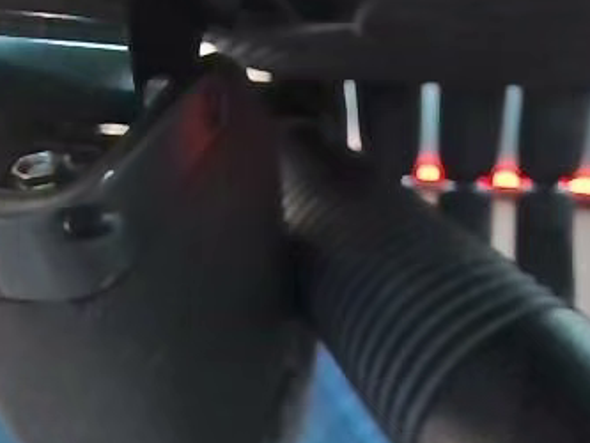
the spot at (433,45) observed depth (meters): 0.065
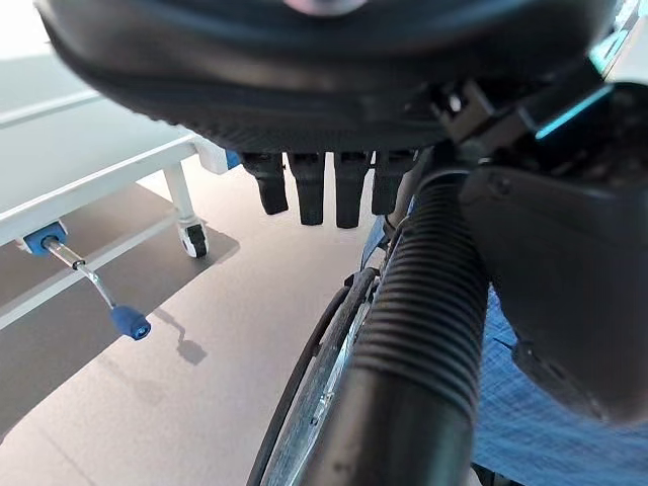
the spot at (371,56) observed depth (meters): 0.047
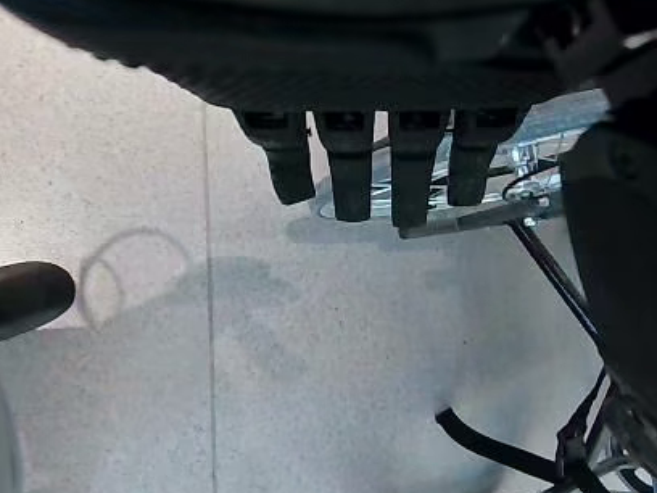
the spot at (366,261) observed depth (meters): 0.692
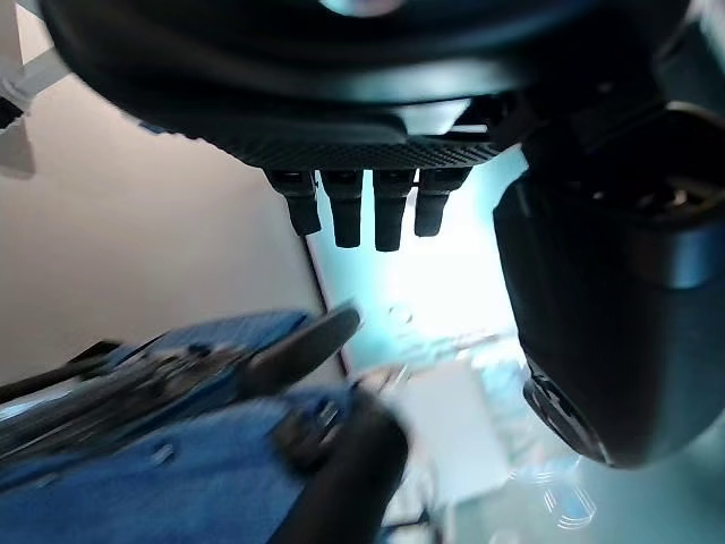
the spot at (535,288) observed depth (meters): 0.063
